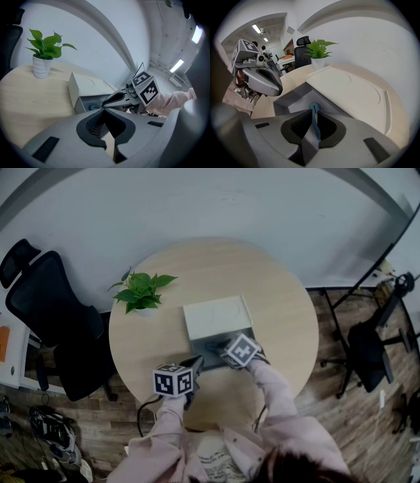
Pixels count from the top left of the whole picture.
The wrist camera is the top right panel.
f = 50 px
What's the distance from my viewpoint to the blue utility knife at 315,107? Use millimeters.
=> 135
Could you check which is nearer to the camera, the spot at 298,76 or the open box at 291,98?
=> open box at 291,98
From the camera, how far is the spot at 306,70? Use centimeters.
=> 41.1
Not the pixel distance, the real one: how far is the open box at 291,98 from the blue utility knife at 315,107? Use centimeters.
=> 8.2
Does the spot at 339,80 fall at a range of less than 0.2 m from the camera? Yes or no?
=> Yes.
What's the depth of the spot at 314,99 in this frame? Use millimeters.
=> 169
